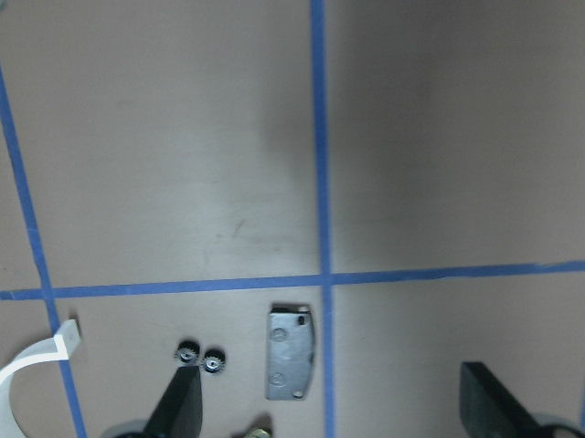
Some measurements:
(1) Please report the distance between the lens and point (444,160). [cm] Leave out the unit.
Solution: 33.2
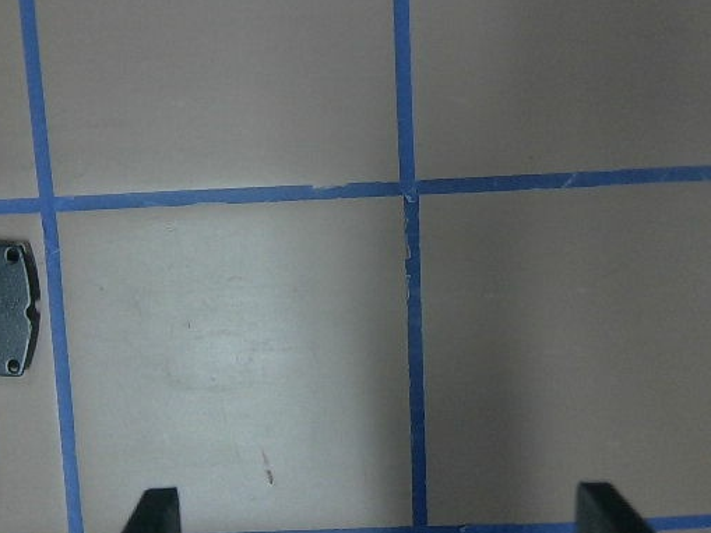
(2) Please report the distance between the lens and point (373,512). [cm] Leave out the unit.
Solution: 45.3
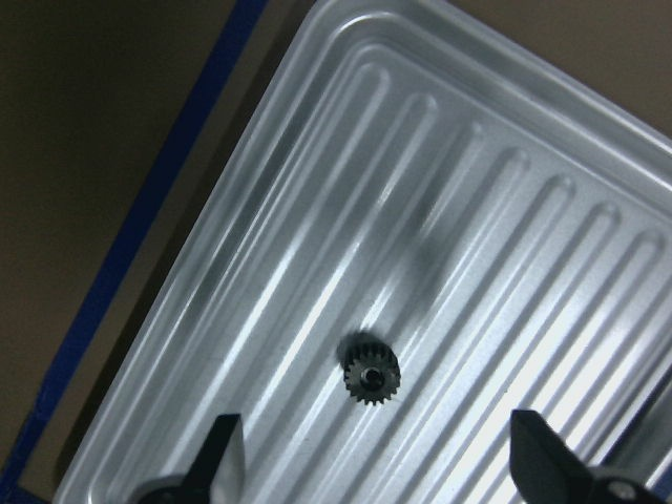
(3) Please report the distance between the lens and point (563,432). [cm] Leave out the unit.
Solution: 20.1
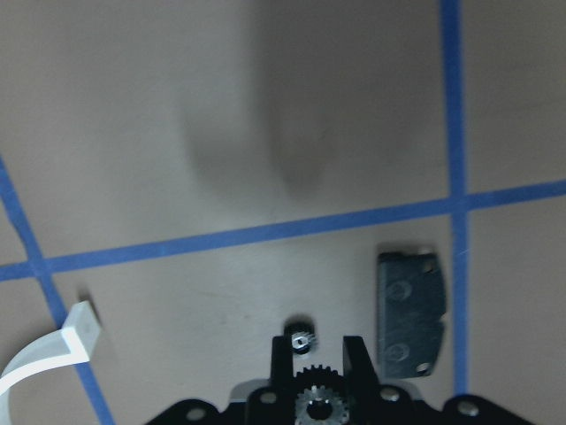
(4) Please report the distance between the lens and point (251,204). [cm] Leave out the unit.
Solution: 22.5
